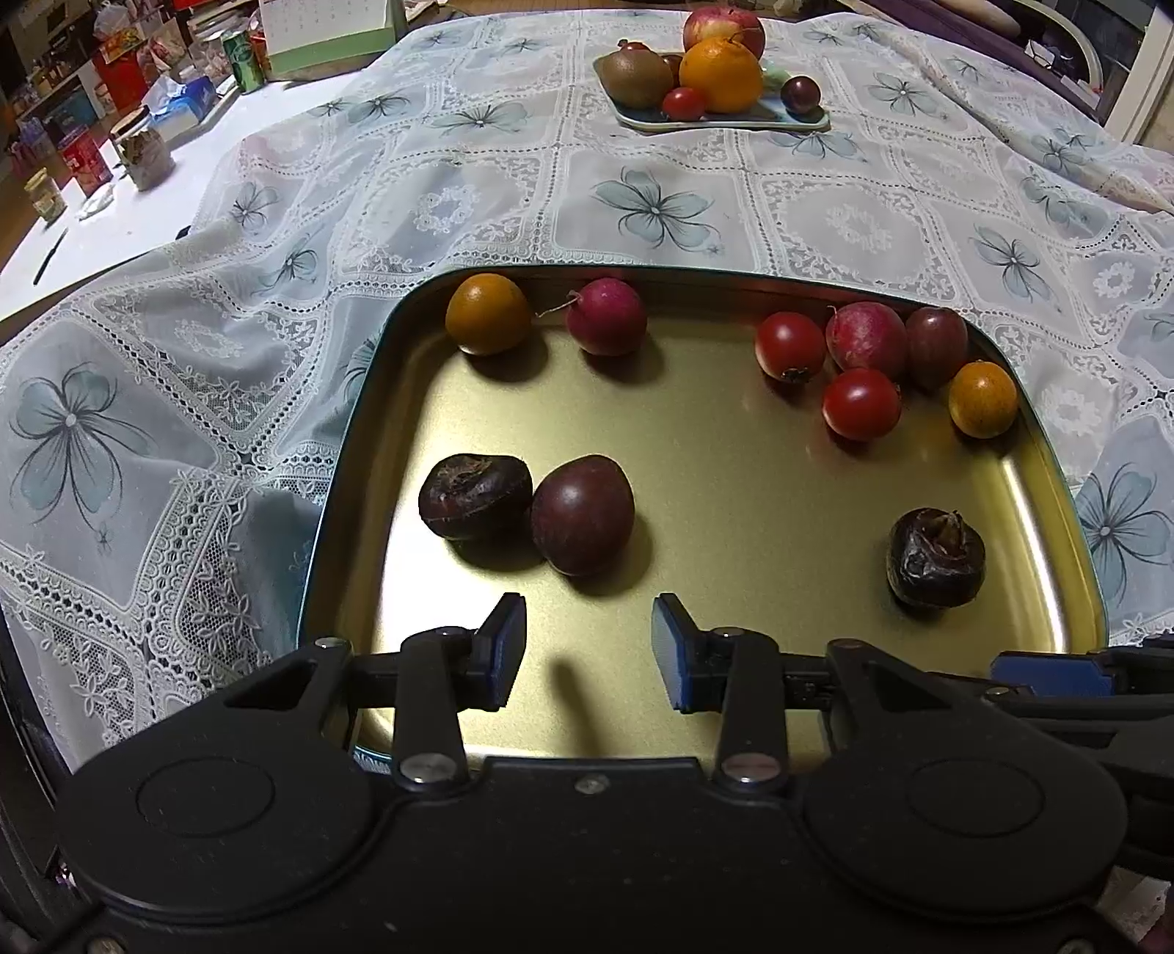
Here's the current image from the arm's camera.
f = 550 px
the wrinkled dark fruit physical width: 4 cm
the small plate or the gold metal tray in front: The gold metal tray
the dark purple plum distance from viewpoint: 18 cm
